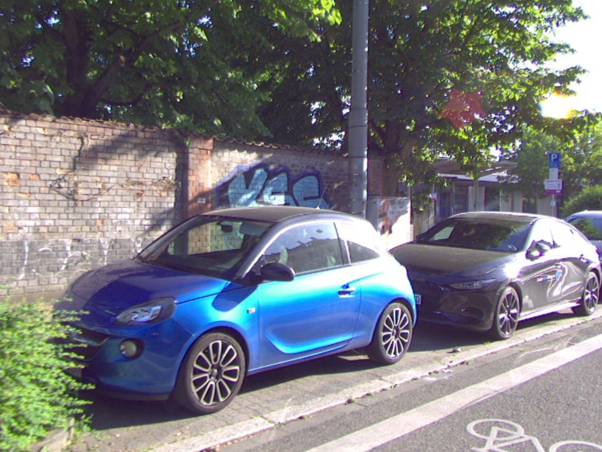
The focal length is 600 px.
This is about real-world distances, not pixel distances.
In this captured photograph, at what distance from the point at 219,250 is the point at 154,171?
3.60 meters

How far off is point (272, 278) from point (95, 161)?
3.82 metres

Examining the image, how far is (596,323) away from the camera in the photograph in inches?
346

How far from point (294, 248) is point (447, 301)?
1.86m

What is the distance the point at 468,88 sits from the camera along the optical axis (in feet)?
40.9

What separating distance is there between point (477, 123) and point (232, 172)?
27.2 feet

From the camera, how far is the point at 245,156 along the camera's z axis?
31.8ft

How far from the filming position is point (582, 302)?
958cm

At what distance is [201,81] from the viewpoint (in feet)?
31.3

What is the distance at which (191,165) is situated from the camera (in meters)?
8.77

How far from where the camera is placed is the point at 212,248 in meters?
5.08

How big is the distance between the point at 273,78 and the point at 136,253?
34.1 feet

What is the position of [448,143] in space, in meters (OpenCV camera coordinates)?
(4.25, -2.35, 18.65)

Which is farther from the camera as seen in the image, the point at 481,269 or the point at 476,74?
the point at 476,74

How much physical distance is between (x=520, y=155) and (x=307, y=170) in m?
49.1

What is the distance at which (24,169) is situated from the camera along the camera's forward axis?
22.5ft

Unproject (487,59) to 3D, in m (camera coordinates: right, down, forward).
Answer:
(4.05, -3.56, 14.09)

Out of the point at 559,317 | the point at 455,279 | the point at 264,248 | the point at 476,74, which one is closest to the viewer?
the point at 264,248

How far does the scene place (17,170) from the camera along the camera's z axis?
680cm

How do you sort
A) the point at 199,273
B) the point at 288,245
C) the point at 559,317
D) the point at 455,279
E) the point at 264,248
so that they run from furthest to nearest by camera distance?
the point at 559,317
the point at 455,279
the point at 288,245
the point at 264,248
the point at 199,273

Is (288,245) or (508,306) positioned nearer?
(288,245)

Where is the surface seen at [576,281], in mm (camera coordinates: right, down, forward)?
(3783, 730, 9178)
